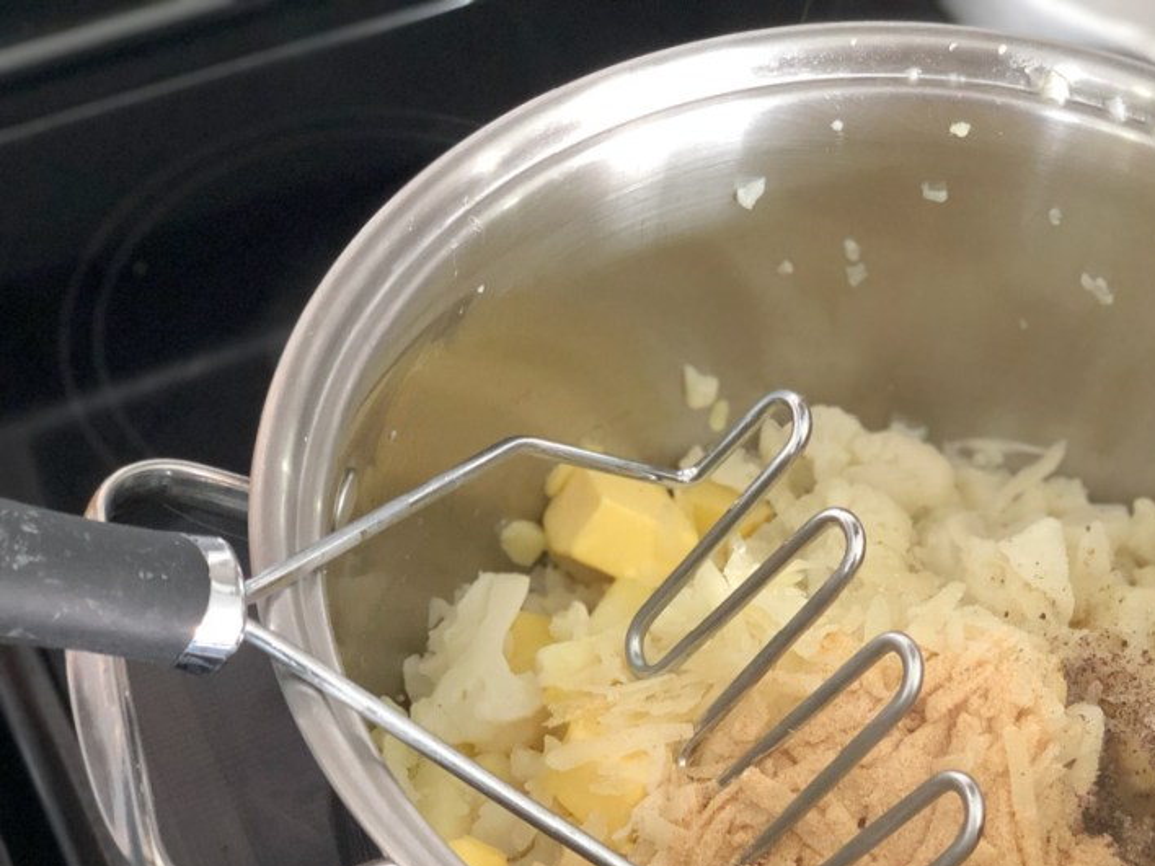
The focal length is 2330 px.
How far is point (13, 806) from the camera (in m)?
0.502
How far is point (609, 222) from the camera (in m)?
0.503
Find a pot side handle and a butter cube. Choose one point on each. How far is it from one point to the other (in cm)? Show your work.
Pot side handle: pixel (134, 775), depth ≈ 38.6 cm
Butter cube: pixel (617, 525), depth ≈ 52.5 cm
Gap across the image ≈ 8.2 cm
Depth gap = 52.5 - 38.6 = 13.9 cm
Distance = √(gap across the image² + depth gap²) = √(8.2² + 13.9²) = 16.1 cm
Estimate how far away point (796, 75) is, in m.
0.492
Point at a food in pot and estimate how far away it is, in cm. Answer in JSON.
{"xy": [1030, 692], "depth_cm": 49.4}
